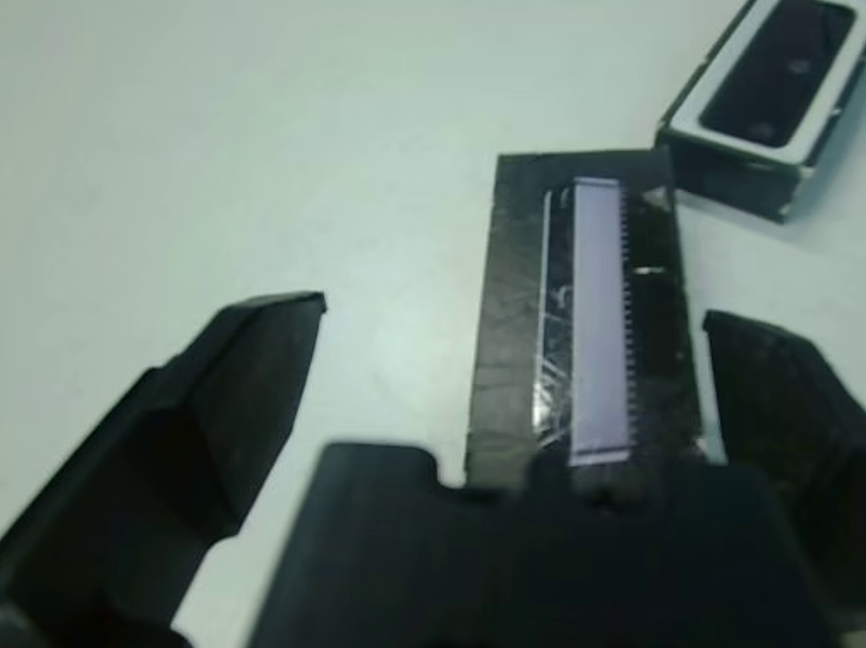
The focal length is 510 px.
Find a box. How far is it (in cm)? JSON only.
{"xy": [748, 126], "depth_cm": 16.1}
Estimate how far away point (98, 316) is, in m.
0.18
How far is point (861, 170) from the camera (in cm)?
17.5
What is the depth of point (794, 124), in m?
0.16
